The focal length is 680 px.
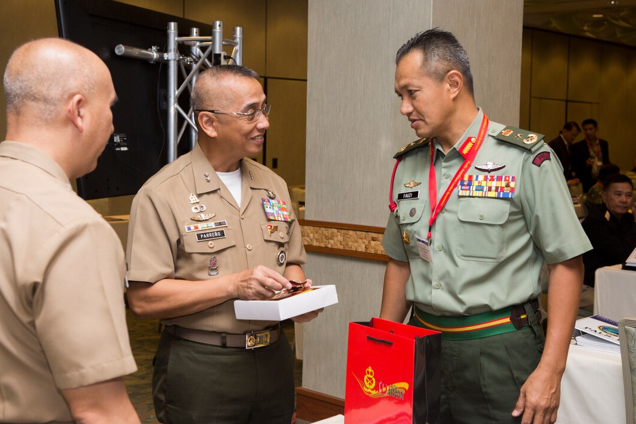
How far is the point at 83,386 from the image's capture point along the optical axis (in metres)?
1.09

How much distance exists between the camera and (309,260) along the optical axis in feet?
12.5

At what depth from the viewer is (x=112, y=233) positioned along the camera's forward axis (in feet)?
3.71

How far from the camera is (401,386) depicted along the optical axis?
5.14 feet

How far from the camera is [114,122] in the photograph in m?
2.80

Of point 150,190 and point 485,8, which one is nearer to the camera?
point 150,190

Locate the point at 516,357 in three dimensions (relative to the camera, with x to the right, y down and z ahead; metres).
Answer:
(0.53, 0.39, 1.83)

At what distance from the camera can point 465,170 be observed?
1.92m

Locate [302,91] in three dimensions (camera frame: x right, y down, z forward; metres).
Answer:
(-0.21, -1.66, 9.29)

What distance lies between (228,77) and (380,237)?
5.46ft

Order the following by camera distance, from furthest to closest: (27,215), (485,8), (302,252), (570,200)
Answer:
(485,8), (302,252), (570,200), (27,215)

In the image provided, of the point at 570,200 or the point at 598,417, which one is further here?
the point at 598,417

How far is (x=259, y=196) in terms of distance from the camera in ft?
7.03

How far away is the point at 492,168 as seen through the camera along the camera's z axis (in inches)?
74.1

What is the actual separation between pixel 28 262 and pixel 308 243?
2769 millimetres

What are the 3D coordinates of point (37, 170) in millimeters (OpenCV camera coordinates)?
(-472, -70, 1139)

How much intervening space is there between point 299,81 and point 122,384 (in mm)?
8383

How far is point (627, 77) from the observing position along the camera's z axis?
46.3ft

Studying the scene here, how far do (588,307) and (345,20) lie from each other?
100 inches

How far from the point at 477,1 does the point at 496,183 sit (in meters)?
1.92

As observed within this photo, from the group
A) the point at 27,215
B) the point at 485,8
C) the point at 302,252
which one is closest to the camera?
the point at 27,215

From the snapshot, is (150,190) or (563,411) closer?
(150,190)

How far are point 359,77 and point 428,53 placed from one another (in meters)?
1.70
